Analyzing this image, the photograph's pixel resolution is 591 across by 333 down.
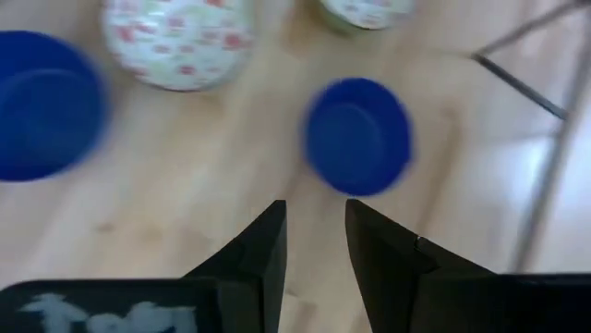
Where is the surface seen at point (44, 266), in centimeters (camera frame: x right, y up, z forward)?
(-23.3, -9.3, 27.7)

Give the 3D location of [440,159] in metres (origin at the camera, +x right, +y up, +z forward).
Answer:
(0.183, 0.009, 0.372)

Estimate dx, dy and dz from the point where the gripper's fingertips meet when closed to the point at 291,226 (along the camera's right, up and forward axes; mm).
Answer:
(-14, -45, 215)

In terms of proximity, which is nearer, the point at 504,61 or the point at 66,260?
the point at 66,260

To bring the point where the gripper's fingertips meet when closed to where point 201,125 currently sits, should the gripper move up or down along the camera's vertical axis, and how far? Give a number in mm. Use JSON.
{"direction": "up", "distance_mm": 61}

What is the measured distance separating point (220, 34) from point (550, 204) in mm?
473

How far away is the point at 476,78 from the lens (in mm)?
393

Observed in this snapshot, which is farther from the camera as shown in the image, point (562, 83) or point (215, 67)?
point (562, 83)

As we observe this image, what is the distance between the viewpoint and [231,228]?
12.15 inches

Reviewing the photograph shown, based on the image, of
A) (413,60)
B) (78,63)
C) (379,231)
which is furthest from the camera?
(413,60)

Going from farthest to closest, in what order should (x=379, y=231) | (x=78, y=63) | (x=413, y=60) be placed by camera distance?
(x=413, y=60)
(x=78, y=63)
(x=379, y=231)

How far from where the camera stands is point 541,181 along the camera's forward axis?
40.5cm

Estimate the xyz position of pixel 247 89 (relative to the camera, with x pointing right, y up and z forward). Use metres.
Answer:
(-0.050, 0.083, 0.322)

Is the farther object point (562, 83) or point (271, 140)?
point (562, 83)

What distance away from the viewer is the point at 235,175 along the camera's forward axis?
312 mm

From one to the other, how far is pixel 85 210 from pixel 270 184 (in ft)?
0.593

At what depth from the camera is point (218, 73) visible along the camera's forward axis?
0.273 m

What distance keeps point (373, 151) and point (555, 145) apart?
0.282 meters

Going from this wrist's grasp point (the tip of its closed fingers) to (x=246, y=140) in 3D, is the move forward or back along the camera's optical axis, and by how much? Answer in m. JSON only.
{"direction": "forward", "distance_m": 0.208}

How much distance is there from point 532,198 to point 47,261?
567 millimetres

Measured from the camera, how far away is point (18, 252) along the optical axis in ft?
0.897

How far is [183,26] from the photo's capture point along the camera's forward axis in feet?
0.896

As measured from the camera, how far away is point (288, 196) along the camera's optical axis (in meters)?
0.324

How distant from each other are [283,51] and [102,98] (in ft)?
0.621

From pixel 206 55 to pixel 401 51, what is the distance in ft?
0.779

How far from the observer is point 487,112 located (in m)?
0.393

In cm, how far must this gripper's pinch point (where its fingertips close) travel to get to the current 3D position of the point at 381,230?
3.2
